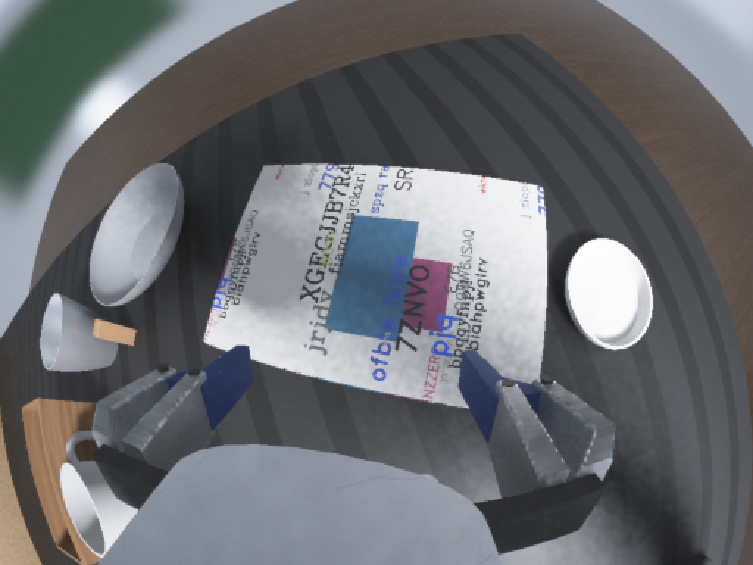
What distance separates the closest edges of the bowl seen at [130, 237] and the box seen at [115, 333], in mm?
15
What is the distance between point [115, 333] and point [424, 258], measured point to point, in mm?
309
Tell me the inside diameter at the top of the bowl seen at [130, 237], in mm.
166
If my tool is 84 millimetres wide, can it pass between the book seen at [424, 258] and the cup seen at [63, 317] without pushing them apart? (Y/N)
Y
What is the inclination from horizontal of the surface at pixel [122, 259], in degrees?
35
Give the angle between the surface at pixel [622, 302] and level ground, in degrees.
0
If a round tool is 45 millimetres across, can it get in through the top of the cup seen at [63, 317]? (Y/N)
Y
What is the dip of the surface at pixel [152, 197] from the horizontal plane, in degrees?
39
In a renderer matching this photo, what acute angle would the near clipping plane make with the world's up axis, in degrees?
70
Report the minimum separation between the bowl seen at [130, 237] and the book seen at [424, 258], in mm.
67
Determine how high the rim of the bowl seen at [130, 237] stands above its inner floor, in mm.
43
